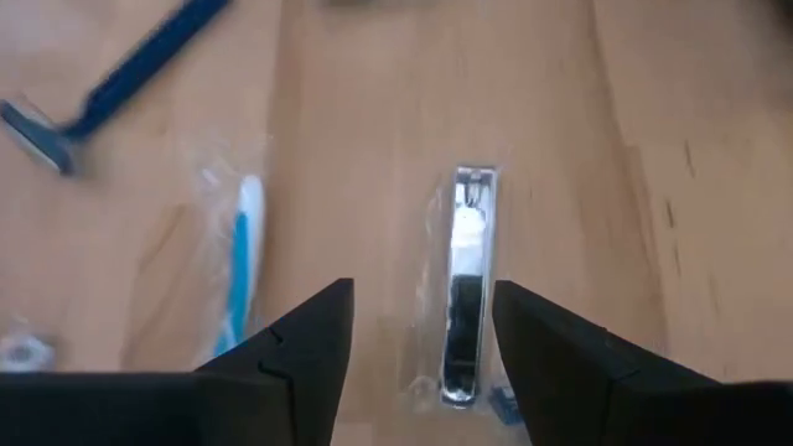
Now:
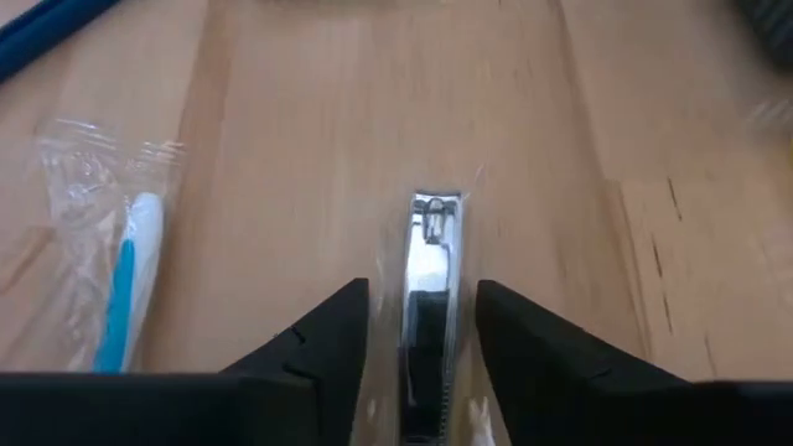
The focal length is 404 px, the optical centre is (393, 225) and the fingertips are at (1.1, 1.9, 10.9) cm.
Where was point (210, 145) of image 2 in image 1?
[291, 134]
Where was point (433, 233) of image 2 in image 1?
[472, 199]
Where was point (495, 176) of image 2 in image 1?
[525, 149]
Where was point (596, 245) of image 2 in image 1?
[615, 204]
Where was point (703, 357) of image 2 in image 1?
[707, 300]
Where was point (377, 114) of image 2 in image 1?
[425, 100]
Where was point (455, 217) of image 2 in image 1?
[490, 186]
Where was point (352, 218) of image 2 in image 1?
[407, 189]
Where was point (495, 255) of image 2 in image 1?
[526, 215]
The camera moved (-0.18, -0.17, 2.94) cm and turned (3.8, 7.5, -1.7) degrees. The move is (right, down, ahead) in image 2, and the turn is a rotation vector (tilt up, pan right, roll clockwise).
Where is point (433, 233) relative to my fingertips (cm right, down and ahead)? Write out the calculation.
Same point in image 1: (472, 199)
Lens distortion: small, but there's too little parallax to triangulate reliably
Depth ≈ 10.8 cm
Right of the camera = (x − centre x) × depth ÷ focal length = (433 − 393) × 10.8 ÷ 404 = 1.1 cm
Down from the camera = (y − centre y) × depth ÷ focal length = (233 − 225) × 10.8 ÷ 404 = 0.2 cm
Offset = (right, down, depth) − fingertips = (1.1, 0.2, 10.8) − (1.1, 1.9, 10.9) = (0.0, -1.7, -0.1) cm
Between the fingers? maybe
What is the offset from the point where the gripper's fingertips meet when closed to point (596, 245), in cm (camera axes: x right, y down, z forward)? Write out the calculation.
Same point in image 1: (615, 204)
Lens distortion: small
Corrected for the turn = (615, 204) rotated by (-3.8, -7.5, 1.7) degrees = (550, 237)
Parallax in x = 550 − 596 = -46 px
Pixels from centre = 550 − 393 = 157 px
Depth = (focal length × move right − pixels from centre × move ahead) ÷ parallax = (404 × (-0.18) − 157 × 2.94) ÷ (-46) = (-72.72 − 461.58) ÷ (-46) = -534.3 ÷ (-46) = 11.6 cm
Right of the camera = (x − centre x) × depth ÷ focal length = (596 − 393) × 11.6 ÷ 404 = 5.8 cm
Down from the camera = (y − centre y) × depth ÷ focal length = (245 − 225) × 11.6 ÷ 404 = 0.6 cm
Offset = (right, down, depth) − fingertips = (5.8, 0.6, 11.6) − (1.1, 1.9, 10.9) = (4.7, -1.3, 0.7) cm
Between the fingers? maybe
